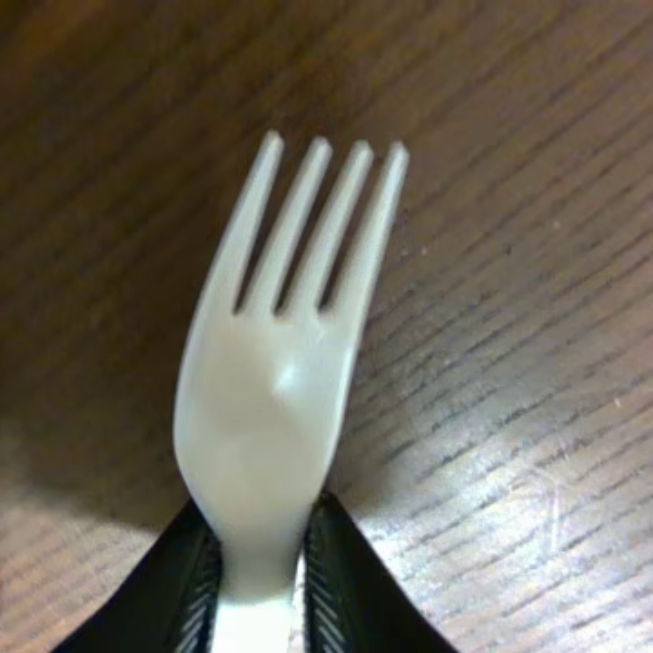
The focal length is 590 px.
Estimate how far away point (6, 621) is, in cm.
10.5
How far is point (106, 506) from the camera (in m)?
0.096
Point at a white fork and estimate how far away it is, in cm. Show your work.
Location: (267, 369)
Edge pixels: (181, 366), (343, 406)
Size in pixels = sqrt((343 - 181)**2 + (406 - 366)**2) = 167 px
Physical size ~ 2.4 cm
Depth = focal length * physical size / size in pixels = 590 * 2.4 / 167 = 8.5 cm
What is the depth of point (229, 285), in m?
0.082
